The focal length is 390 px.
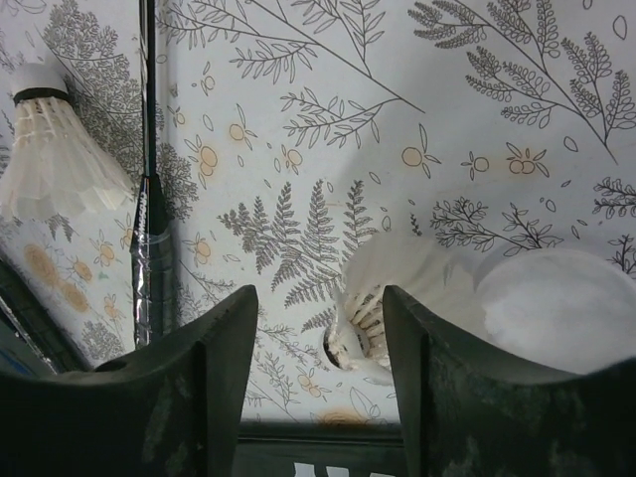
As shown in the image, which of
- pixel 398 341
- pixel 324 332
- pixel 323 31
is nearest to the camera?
pixel 398 341

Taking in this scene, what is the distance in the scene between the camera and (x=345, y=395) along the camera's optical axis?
241 mm

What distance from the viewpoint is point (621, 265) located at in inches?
5.82

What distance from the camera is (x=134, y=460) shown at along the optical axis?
5.9 centimetres

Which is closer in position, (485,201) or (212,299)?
(485,201)

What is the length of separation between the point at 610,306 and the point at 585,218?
0.131 ft

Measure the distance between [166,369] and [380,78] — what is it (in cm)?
13.4

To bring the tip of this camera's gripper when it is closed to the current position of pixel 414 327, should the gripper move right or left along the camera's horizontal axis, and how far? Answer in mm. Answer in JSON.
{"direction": "right", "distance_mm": 25}

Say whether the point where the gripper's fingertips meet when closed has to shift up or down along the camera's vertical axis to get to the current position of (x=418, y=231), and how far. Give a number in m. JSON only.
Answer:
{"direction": "up", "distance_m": 0.025}

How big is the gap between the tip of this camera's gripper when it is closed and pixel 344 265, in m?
0.054

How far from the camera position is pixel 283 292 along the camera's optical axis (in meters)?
0.226

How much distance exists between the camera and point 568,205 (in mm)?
147

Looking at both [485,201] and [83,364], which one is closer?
[485,201]

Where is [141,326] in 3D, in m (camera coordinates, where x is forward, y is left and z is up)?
(0.263, 0.122, -0.057)

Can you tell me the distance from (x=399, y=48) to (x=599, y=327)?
140 millimetres

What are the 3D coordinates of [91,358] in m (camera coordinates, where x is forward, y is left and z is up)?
(0.363, 0.217, -0.109)

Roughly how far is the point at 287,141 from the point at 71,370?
33.0 centimetres

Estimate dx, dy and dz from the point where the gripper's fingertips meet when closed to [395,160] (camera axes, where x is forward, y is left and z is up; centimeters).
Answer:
(1.8, -3.3, 5.5)

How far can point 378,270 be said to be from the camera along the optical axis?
17.2 centimetres

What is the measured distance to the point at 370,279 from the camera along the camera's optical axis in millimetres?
171

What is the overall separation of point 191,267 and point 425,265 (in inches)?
6.00

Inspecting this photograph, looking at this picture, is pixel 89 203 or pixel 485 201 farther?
pixel 89 203

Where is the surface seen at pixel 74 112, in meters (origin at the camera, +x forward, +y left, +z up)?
(0.221, 0.142, 0.075)

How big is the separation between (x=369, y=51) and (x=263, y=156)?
7.0 centimetres

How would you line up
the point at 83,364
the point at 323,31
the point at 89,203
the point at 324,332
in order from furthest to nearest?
the point at 83,364 → the point at 89,203 → the point at 324,332 → the point at 323,31

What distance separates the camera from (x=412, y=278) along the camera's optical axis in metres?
0.169

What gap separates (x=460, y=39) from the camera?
139 mm
